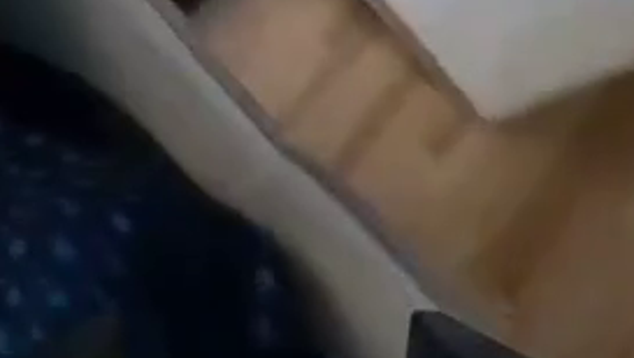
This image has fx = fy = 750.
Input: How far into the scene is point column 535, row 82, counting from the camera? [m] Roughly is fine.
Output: Looks like 0.48 metres.
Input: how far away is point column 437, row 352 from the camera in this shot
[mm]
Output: That's 94 millimetres.
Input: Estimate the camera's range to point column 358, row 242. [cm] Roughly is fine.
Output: The camera is 23 centimetres from point column 358, row 242.
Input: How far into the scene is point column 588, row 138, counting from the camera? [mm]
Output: Approximately 559 millimetres.
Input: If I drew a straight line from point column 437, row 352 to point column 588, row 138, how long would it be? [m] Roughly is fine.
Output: Around 0.50 metres, point to point.
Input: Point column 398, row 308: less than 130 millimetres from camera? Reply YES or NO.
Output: NO
